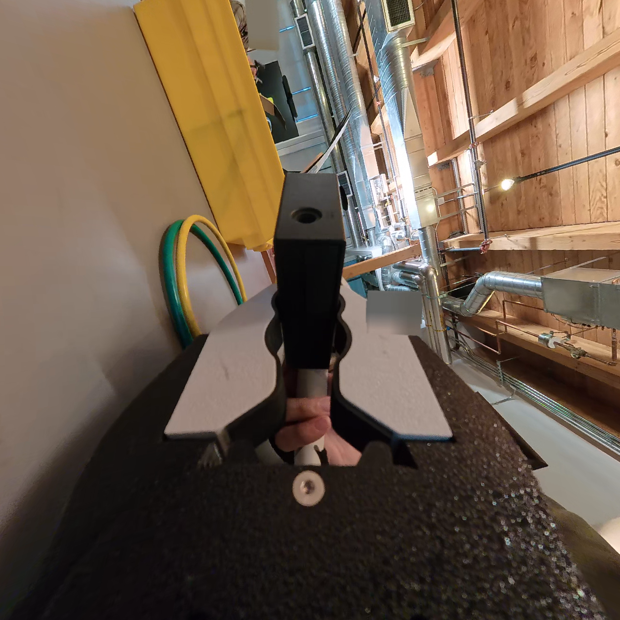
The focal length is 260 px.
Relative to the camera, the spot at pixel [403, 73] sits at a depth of 3.1 meters.
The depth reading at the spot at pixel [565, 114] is 2.3 meters.
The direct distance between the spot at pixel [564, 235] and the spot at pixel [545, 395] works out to 1.8 meters.
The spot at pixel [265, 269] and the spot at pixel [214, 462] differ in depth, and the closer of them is the spot at pixel [214, 462].
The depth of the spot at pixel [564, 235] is 2.3 meters.
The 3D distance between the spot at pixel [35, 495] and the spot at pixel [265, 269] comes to 0.6 meters.
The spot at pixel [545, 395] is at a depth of 3.0 meters.
